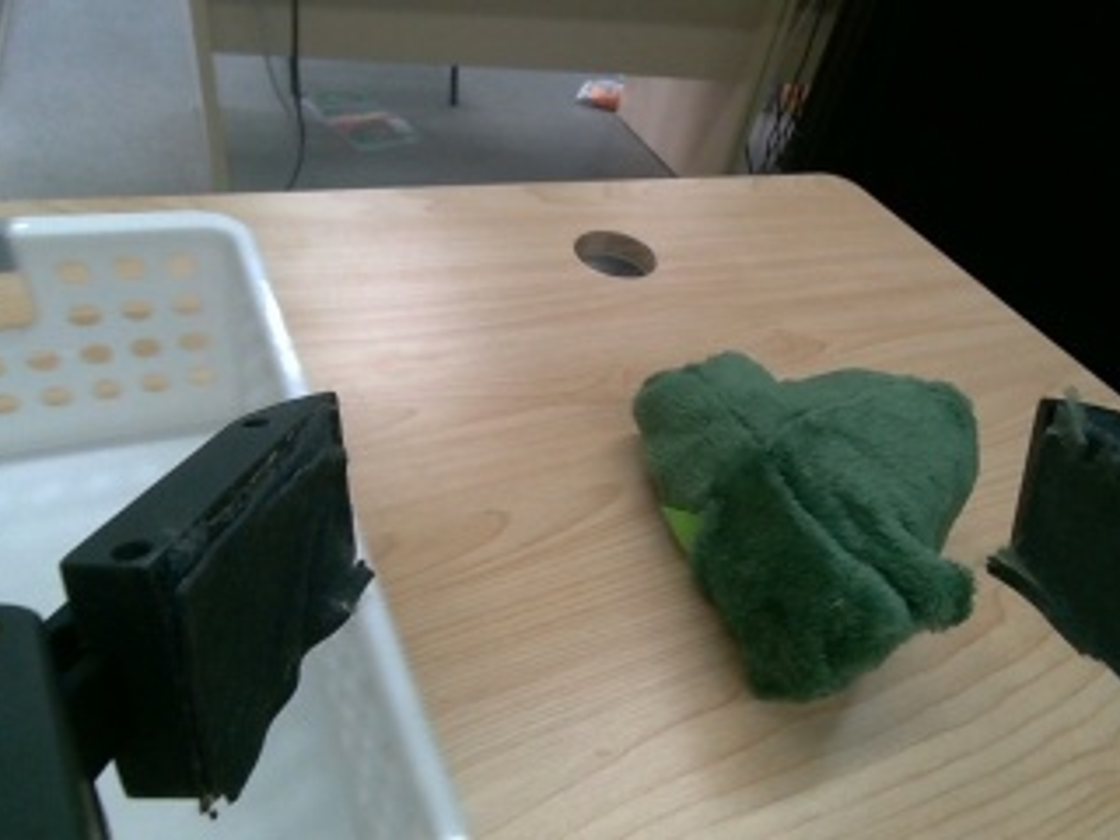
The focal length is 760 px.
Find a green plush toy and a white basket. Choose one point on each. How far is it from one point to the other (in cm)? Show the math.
Green plush toy: at (813, 470), depth ≈ 24.6 cm
White basket: at (29, 418), depth ≈ 25.6 cm
Offset across the image ≈ 26.4 cm
Depth offset = 25.6 - 24.6 = 1.0 cm
Distance = √(offset across the image² + depth offset²) = √(26.4² + 1.0²) = 26.4 cm
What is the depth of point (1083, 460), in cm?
8.5
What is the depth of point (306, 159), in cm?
170.2
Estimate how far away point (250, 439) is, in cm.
8.1
